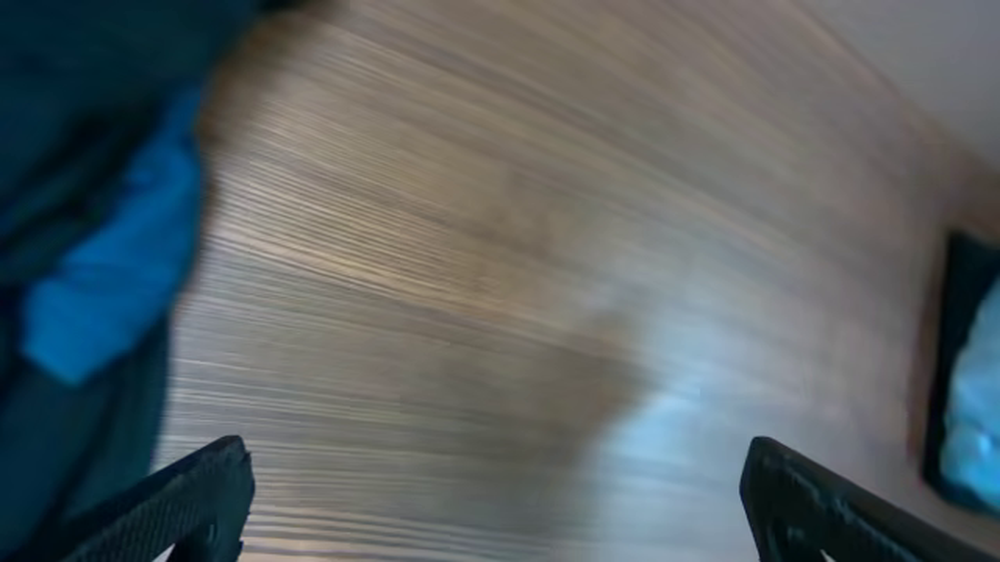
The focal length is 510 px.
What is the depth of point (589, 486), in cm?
34.6
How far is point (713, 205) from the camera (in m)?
0.42
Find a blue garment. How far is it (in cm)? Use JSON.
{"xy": [96, 305], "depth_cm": 20.0}
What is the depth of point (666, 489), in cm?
37.9
